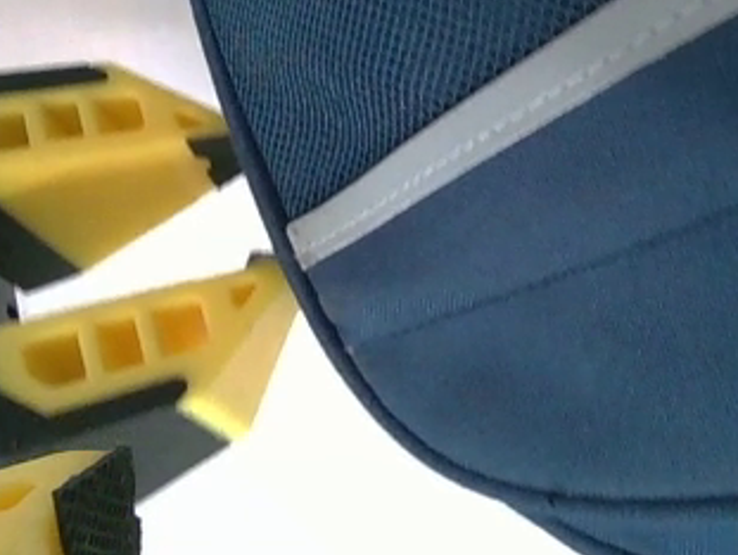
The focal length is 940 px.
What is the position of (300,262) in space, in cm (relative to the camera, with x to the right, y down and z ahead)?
(-1.2, -0.3, 17.0)

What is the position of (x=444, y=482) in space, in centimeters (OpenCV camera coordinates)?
(2.6, 6.8, 32.4)

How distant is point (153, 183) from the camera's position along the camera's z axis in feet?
0.722

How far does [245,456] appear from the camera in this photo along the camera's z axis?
38.8cm

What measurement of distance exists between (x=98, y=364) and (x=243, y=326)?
2.8cm

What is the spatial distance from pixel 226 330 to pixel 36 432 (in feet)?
0.129

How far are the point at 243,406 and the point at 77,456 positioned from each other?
107 millimetres

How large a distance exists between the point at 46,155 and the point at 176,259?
17.5 cm

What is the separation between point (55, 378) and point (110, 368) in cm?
1.1

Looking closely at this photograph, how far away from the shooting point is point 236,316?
0.638 ft

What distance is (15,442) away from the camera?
175 mm

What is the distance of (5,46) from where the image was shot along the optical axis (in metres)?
0.425

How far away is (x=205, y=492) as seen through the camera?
0.413 m

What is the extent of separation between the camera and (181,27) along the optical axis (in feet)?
1.139

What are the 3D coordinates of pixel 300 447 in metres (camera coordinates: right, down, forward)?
(-0.025, 0.063, 0.366)

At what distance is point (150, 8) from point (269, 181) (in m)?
0.217

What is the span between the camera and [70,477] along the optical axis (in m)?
0.086

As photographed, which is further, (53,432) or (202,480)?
(202,480)

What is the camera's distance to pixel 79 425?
0.586 ft
